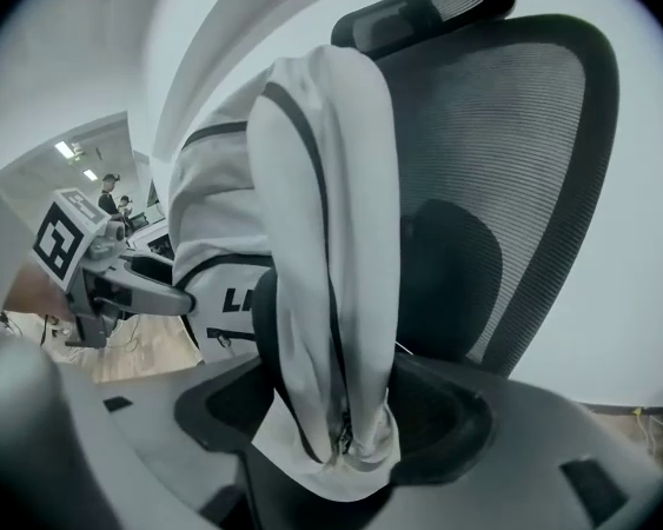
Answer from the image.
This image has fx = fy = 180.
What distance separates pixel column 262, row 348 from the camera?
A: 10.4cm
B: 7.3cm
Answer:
B
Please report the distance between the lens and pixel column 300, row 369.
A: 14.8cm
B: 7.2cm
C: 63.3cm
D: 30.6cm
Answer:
B
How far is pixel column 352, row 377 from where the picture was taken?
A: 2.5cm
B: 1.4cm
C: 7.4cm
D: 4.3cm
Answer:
C
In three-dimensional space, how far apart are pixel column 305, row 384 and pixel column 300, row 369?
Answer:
0.9cm
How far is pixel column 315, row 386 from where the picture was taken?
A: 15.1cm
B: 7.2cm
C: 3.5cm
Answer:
B
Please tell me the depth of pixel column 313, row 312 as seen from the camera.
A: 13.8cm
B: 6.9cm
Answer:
B
